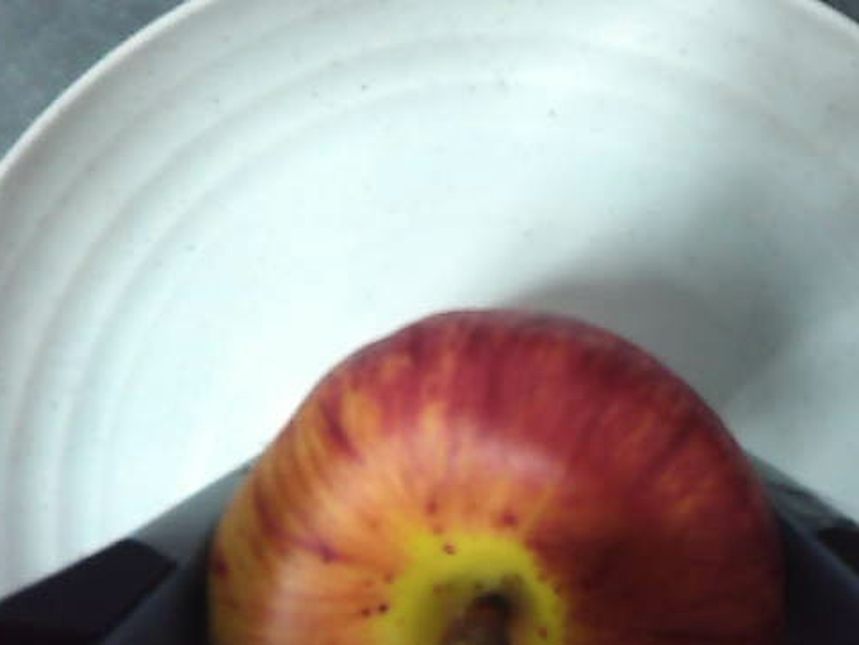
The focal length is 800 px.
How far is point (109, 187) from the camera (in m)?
0.13
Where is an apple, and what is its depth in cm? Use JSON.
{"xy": [499, 492], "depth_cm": 8.0}
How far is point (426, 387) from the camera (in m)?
0.08
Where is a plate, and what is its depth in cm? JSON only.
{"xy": [610, 127], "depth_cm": 13.3}
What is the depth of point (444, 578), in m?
0.08
